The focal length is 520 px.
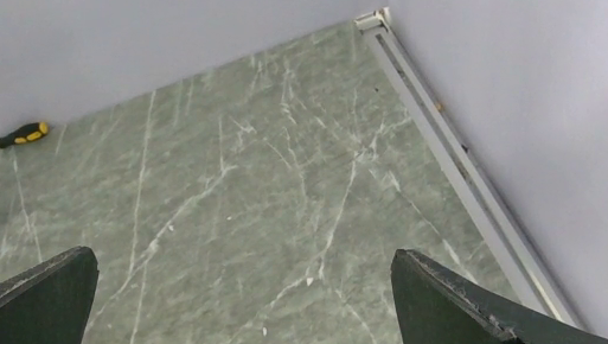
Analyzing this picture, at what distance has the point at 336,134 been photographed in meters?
0.690

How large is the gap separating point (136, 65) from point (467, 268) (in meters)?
0.537

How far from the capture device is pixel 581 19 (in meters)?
0.406

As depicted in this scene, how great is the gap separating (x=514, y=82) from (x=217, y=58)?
0.443m

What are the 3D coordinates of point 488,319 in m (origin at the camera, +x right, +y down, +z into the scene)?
(0.032, 0.026, 0.090)

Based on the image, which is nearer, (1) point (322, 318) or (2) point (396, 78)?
(1) point (322, 318)

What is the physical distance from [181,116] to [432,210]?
380 mm

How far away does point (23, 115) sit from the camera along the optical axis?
76.0 centimetres

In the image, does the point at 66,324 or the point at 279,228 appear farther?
the point at 279,228

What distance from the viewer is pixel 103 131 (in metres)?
0.762

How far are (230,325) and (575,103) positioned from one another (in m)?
0.400

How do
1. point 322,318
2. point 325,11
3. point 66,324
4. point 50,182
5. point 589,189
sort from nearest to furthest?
point 66,324 → point 589,189 → point 322,318 → point 50,182 → point 325,11

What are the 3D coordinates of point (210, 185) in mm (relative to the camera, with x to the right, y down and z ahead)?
(-125, 18, 676)

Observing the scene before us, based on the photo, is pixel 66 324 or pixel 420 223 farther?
pixel 420 223

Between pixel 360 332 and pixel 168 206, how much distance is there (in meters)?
0.296

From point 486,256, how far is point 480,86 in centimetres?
19.1

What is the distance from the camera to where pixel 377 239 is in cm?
59.7

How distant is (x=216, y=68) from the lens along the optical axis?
798 mm

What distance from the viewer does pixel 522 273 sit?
557 mm

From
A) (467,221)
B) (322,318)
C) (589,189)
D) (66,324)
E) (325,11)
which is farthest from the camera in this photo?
(325,11)

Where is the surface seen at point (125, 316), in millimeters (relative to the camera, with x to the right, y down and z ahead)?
(-213, 171, 588)

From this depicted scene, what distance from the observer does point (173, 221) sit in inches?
25.74

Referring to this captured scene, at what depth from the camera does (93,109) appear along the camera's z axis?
0.792 meters
